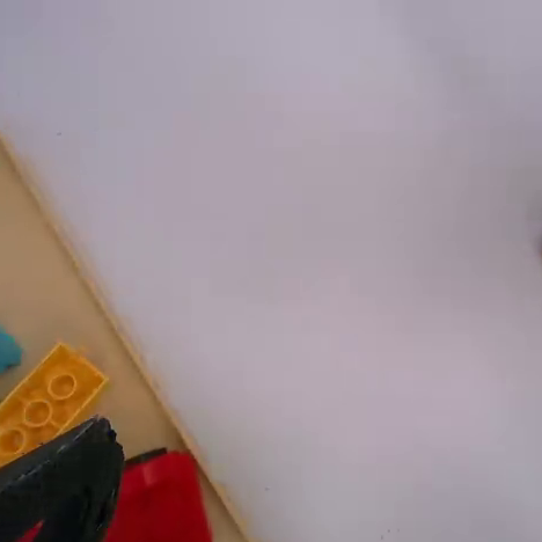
Which side should the gripper move toward to decrease its distance from the yellow-orange brick at column 34, row 408?
(A) right
(B) left
B
Can you tell me whether moving the gripper 4.7 centimeters forward would leave its fingertips short of the yellow-orange brick at column 34, row 408?
(A) No
(B) Yes
B
